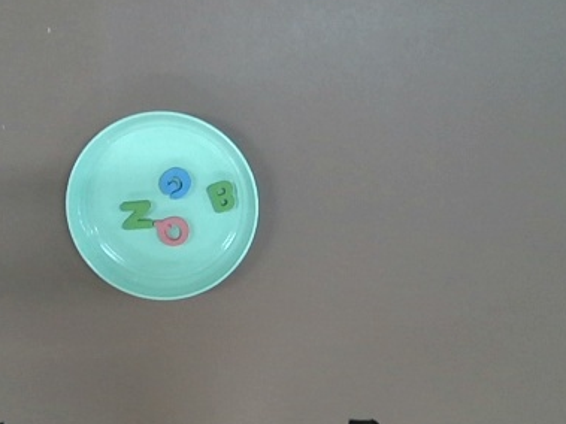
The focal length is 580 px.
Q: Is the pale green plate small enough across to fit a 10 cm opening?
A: No.
